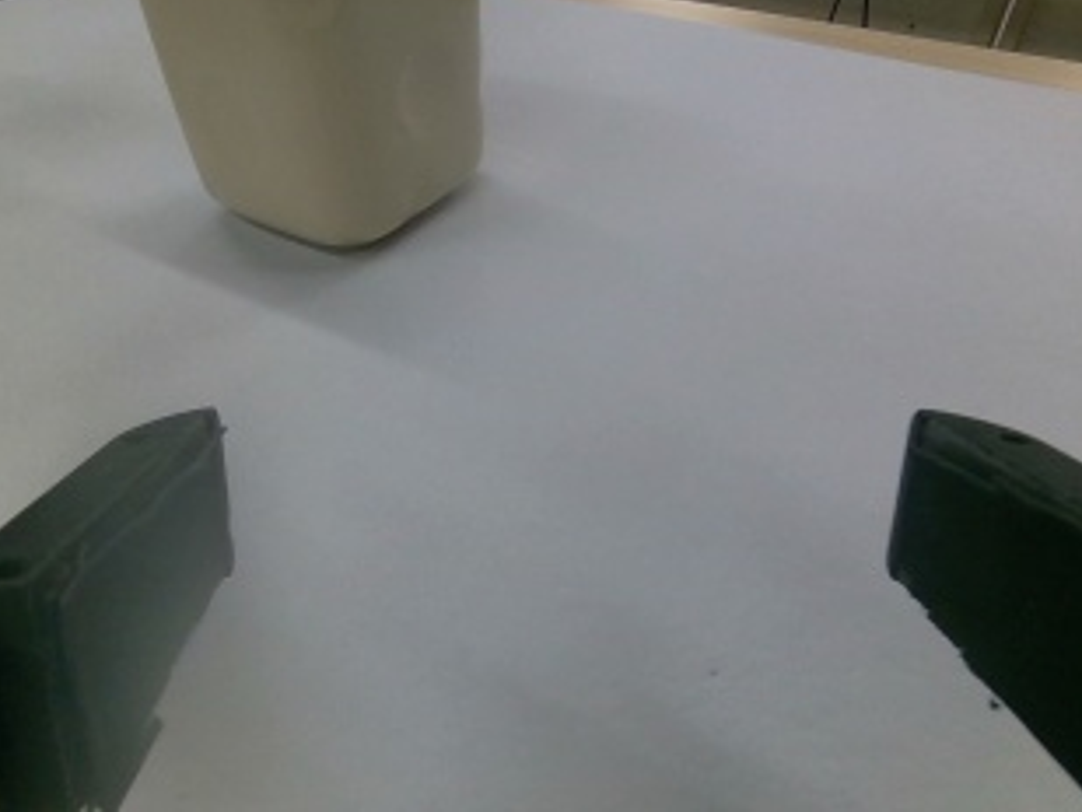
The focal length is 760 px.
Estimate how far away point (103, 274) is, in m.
0.243
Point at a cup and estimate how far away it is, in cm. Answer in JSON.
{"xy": [320, 92], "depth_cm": 20.4}
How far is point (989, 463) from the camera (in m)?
0.076
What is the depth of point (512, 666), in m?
0.140
